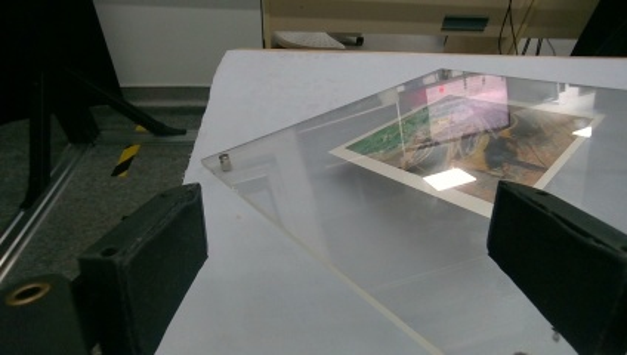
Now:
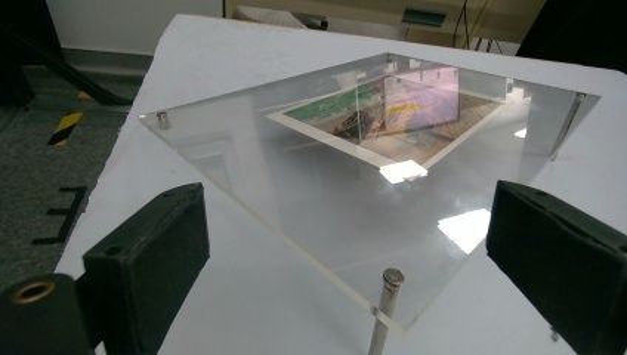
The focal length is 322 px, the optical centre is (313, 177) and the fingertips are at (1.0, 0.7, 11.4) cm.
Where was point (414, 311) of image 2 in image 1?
out of view
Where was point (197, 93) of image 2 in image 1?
[254, 130]
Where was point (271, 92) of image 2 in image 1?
[328, 123]
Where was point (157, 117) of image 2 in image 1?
[219, 160]
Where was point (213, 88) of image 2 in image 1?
[269, 122]
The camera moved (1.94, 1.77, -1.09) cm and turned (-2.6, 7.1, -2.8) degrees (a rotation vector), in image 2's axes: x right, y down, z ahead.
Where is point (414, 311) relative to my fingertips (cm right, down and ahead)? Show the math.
Same point in image 1: out of view, so can't triangulate
Estimated depth: about 12.4 cm
Right of the camera = (x - centre x) * depth / focal length = (414 - 313) * 12.4 / 322 = 3.9 cm
Down from the camera = (y - centre y) * depth / focal length = (311 - 177) * 12.4 / 322 = 5.2 cm
From the fingertips = (right, down, depth) - fingertips = (3.9, 5.2, 12.4) - (1.0, 0.7, 11.4) = (2.9, 4.5, 1.0) cm
Is that point where the fingertips would close? no
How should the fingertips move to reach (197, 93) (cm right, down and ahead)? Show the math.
Same point in image 1: (254, 130)
Lens distortion: small
Corrected for the turn = (254, 130) rotated by (2.6, -7.1, 2.8) degrees = (214, 109)
Disparity in x = 214 - 197 = 17 px
Pixels from centre = 214 - 313 = -99 px
Depth = (focal length * move right - pixels from centre * move ahead) / disparity = (322 * 1.94 - (-99) * (-1.09)) / 17 = (624.68 - 107.91) / 17 = 516.77 / 17 = 30.4 cm
Right of the camera = (x - centre x) * depth / focal length = (197 - 313) * 30.4 / 322 = -11.0 cm
Down from the camera = (y - centre y) * depth / focal length = (93 - 177) * 30.4 / 322 = -7.9 cm
From the fingertips = (right, down, depth) - fingertips = (-11.0, -7.9, 30.4) - (1.0, 0.7, 11.4) = (-12.0, -8.6, 19.0) cm
Is that point where the fingertips would close? no
